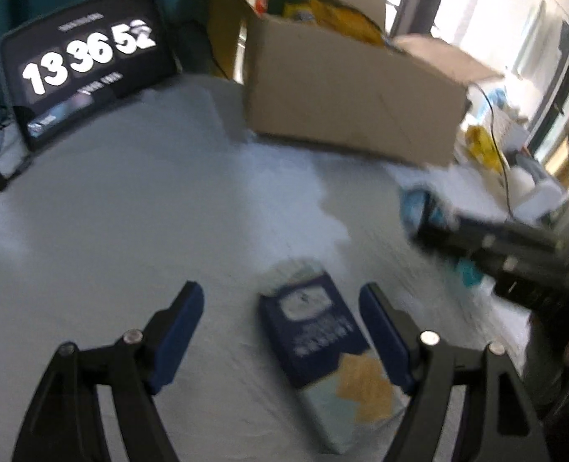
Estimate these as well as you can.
Prompt: Let me know the depth of the spot at pixel (391,356). Answer in cm. Tell me briefly.
Response: It's roughly 7.9 centimetres from the lens.

Prompt: Let me know the depth of the spot at pixel (164,321). Answer in cm. Tell me briefly.
Response: It's roughly 8.2 centimetres from the lens.

Prompt: Let me know the depth of the spot at pixel (190,118). Answer in cm. Tell me briefly.
Response: It's roughly 26.4 centimetres from the lens.

Prompt: Let me know the depth of the spot at pixel (105,89). Answer in cm. Tell me briefly.
Response: It's roughly 22.7 centimetres from the lens.

Prompt: Let me know the depth of the spot at pixel (341,223). Answer in cm. Tell me briefly.
Response: It's roughly 21.4 centimetres from the lens.

Prompt: Let me know the depth of the spot at pixel (373,87). Answer in cm. Tell me briefly.
Response: It's roughly 20.8 centimetres from the lens.

